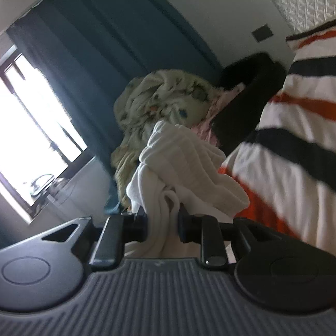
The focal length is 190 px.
The striped bedspread at pixel (312, 129) and the point at (210, 93) are 0.850m apart.
A straight line from the point at (273, 157) to the point at (226, 77) would be 1.241m long.
A straight line from the point at (134, 104) to the point at (51, 45) would be 0.957m long.
